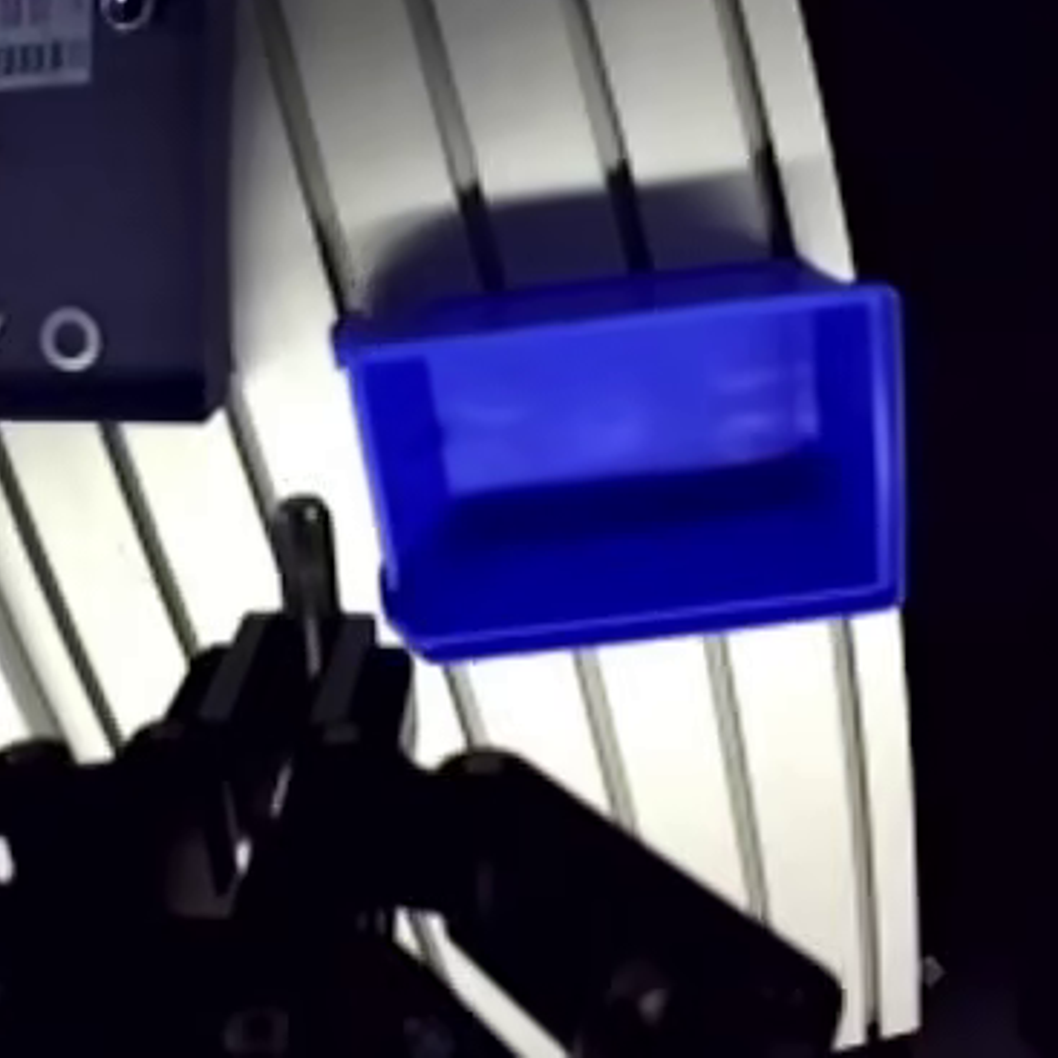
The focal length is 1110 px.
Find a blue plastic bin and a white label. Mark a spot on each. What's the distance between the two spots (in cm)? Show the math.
Blue plastic bin: pixel (629, 428), depth ≈ 38.6 cm
White label: pixel (30, 27), depth ≈ 32.7 cm
Difference in the image plane ≈ 25.0 cm
Depth difference = 38.6 - 32.7 = 5.9 cm
Total distance = sqrt(difference in the image plane^2 + depth difference^2) = sqrt(25.0^2 + 5.9^2) = 25.7 cm
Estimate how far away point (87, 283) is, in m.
0.364
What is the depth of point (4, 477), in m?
0.402
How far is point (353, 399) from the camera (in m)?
0.351
